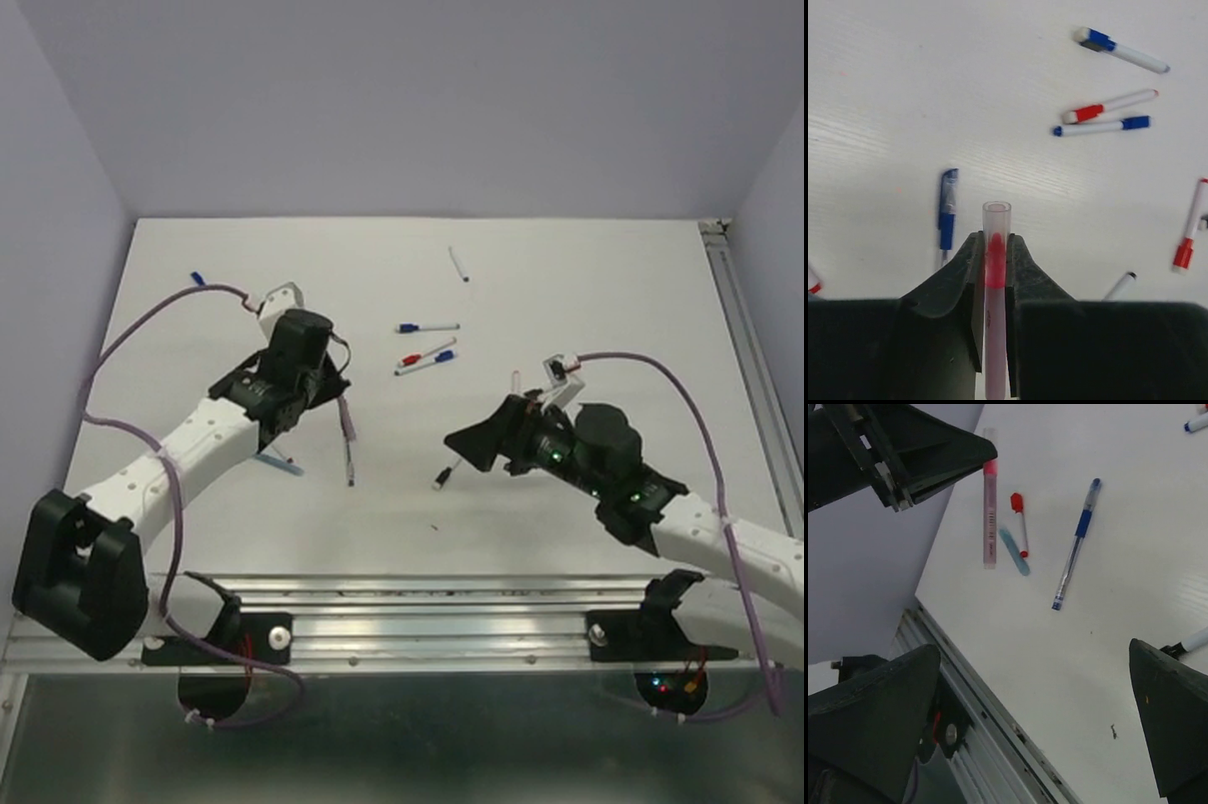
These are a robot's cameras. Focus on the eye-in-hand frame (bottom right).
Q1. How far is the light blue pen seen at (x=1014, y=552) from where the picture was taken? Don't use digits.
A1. Forty-five centimetres

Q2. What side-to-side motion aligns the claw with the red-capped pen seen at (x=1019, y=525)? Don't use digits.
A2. Left by three centimetres

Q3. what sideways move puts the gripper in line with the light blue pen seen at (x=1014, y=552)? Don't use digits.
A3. Left by three centimetres

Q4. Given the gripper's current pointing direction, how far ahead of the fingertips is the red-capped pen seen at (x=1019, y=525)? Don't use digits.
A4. Thirty centimetres

